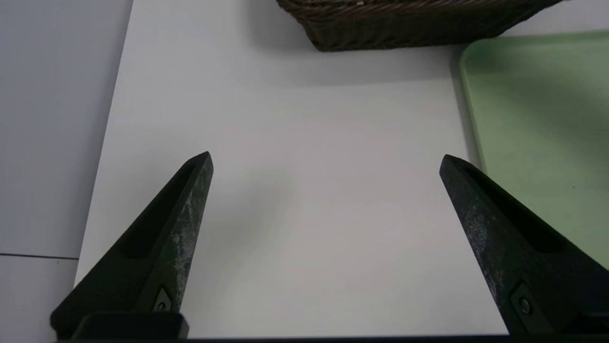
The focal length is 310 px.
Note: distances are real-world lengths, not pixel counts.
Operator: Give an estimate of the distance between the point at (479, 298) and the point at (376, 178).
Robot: The 3D distance between the point at (479, 298) and the point at (376, 178) comes to 14.5 cm.
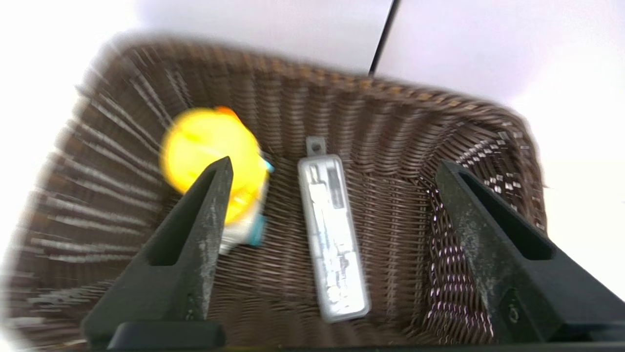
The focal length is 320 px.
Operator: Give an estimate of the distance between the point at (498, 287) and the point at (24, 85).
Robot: The 3D distance between the point at (498, 287) and the point at (24, 85) comes to 45.8 cm.
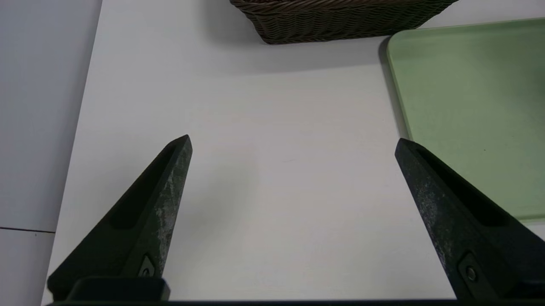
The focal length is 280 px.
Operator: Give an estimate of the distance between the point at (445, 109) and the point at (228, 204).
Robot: The 3D distance between the point at (445, 109) and the point at (228, 204) comes to 29.5 cm.
